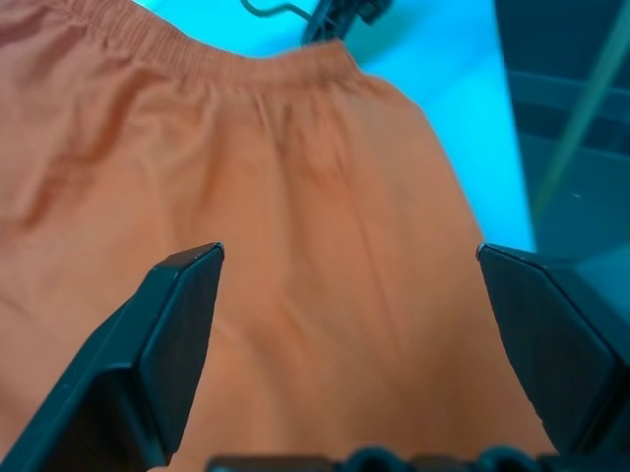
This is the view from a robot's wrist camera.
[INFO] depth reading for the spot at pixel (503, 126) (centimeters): 24.5
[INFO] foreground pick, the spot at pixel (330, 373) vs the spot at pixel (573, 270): spot at pixel (573, 270)
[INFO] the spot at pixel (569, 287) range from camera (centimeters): 7.1
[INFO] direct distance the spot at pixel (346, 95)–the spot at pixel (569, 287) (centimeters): 19.0
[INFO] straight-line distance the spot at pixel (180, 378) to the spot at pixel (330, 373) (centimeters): 8.8
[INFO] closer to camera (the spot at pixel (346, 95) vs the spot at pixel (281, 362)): spot at pixel (281, 362)
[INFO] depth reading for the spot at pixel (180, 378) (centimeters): 7.2
